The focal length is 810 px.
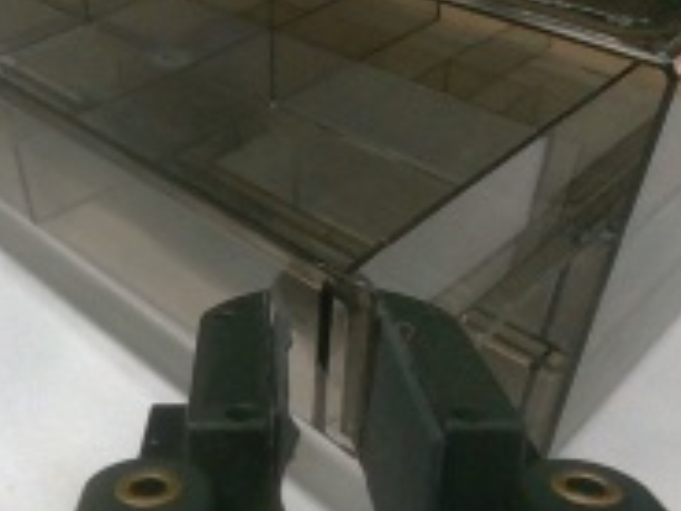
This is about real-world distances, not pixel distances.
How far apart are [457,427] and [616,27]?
9.6cm

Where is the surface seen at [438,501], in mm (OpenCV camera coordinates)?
(9, 22, 71)

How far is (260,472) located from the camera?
71 millimetres

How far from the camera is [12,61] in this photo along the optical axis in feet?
0.857

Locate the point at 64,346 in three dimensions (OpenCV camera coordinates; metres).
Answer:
(-0.080, 0.026, 0.223)

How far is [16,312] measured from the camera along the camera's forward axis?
0.763ft

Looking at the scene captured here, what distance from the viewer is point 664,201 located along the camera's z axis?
159 millimetres

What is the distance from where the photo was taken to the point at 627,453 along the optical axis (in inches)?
7.94

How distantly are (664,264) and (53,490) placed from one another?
15.1 cm

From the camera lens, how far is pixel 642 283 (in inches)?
7.08

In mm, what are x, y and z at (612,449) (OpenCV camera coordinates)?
(66, 48, 203)

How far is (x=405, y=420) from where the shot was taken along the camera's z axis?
0.260 ft

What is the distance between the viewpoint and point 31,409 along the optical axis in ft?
0.669

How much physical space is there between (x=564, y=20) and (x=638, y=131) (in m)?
0.023

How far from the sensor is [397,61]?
17.2 cm
